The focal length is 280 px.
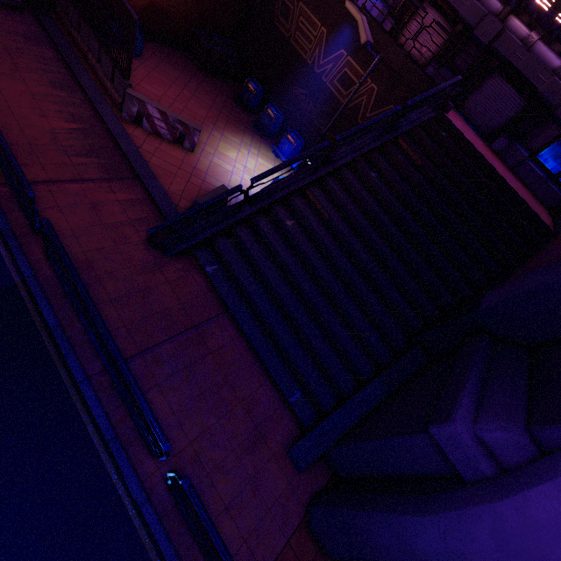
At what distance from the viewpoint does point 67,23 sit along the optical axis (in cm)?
1013

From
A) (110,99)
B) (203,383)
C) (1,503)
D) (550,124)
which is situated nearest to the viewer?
(1,503)

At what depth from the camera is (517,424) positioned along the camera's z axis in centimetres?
445

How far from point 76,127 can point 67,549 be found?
10068mm

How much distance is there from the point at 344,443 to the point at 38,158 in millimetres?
10503

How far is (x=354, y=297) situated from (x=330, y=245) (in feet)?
5.78

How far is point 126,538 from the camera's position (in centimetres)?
480

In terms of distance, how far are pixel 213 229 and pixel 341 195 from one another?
4.31 m

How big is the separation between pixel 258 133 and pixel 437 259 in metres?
10.4

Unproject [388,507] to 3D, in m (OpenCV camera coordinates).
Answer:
(1.88, 3.94, 4.86)

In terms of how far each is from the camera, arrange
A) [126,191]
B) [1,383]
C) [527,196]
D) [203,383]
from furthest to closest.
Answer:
[527,196] > [126,191] > [203,383] > [1,383]

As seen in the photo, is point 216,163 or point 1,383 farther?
point 216,163

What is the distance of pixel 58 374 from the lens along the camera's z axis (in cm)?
543

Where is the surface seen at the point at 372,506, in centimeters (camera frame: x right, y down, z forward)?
(169, 412, 512)

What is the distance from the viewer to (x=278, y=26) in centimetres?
1386

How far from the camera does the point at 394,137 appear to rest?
10.0 m

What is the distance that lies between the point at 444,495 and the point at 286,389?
3939mm

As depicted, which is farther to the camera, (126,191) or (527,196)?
(527,196)

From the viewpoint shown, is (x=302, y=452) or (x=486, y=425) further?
(x=302, y=452)

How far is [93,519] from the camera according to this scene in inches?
185

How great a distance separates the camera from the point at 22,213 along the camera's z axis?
6.39 meters

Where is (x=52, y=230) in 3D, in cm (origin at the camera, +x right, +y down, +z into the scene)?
(-431, -95, 530)

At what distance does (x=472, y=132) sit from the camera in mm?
13000
